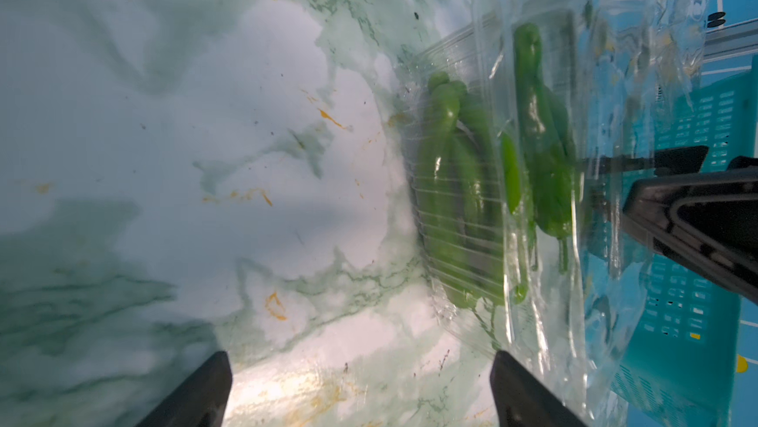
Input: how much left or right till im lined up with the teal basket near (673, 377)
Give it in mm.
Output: 237 mm right
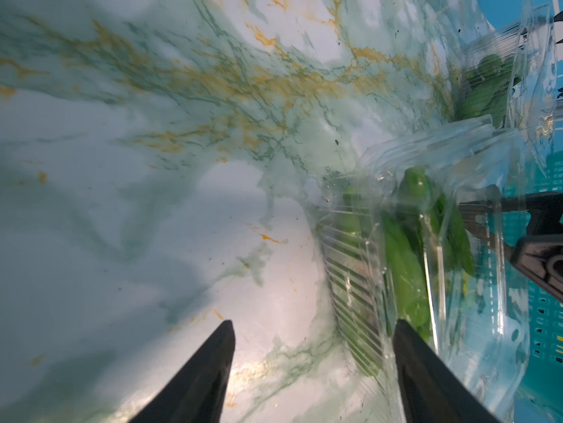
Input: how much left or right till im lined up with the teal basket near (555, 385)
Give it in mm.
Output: 228 mm right
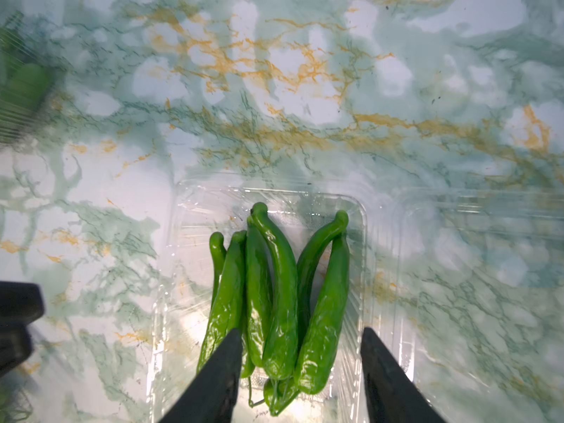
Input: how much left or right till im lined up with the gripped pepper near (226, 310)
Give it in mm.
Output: 46 mm left
